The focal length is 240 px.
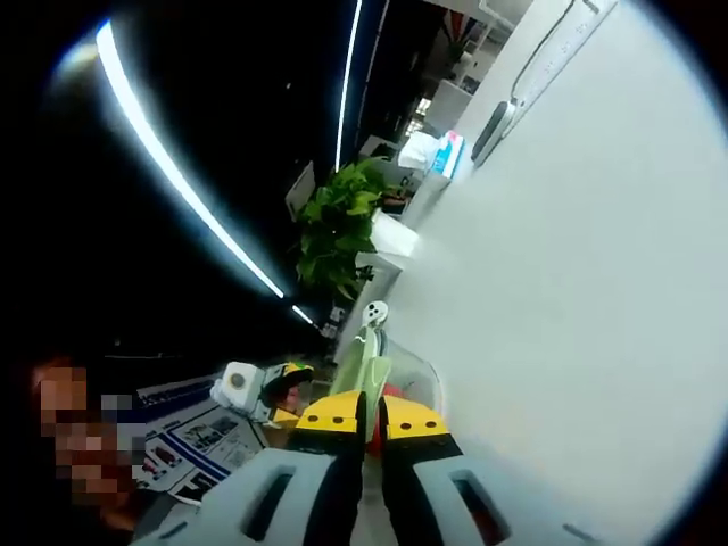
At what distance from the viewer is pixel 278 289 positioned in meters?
5.41

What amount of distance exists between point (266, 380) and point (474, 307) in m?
0.33

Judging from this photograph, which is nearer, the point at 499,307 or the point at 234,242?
the point at 499,307

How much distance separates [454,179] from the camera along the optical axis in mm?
472

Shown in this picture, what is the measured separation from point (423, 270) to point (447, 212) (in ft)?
0.39

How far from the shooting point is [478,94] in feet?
1.77

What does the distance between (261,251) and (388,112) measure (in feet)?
14.35

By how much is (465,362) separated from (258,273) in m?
4.41

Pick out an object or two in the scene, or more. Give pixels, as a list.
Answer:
- tomato (374, 445)

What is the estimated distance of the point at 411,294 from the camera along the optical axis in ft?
1.48

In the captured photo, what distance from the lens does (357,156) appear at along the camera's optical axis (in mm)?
5663

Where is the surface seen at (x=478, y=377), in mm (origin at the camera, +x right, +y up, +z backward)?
(70, -66, -146)

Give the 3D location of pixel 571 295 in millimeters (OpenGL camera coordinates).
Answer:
(99, -7, -93)

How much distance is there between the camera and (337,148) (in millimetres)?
4749

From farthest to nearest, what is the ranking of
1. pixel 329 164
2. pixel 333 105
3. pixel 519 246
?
pixel 329 164 > pixel 333 105 > pixel 519 246

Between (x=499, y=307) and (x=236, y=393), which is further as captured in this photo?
(x=236, y=393)

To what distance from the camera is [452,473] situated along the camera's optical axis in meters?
0.05

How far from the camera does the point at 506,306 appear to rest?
15.0cm
